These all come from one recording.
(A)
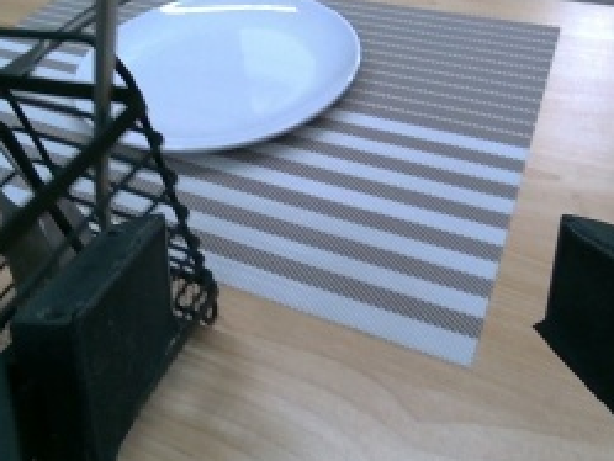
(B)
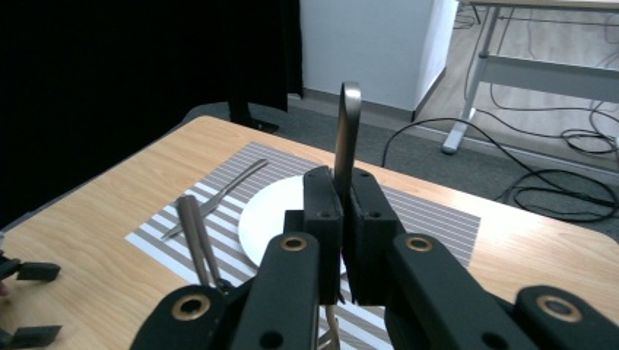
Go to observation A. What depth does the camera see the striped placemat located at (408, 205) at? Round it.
Depth: 29 cm.

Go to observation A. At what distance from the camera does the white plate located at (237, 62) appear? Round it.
It's about 39 cm away.

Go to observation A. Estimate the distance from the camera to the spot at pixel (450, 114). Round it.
The depth is 34 cm.

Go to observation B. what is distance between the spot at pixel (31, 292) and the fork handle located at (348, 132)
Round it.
Estimated: 53 cm.

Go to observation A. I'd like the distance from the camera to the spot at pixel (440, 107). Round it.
I'd say 35 cm.

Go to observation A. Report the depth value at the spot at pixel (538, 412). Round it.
That's 21 cm.

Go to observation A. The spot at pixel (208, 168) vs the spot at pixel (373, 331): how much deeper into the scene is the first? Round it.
Close to 8 cm.

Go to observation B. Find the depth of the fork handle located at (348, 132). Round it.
Roughly 8 cm.

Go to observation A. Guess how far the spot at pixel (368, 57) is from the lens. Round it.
Its depth is about 39 cm.

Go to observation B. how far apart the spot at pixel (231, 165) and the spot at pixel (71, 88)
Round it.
roughly 68 cm

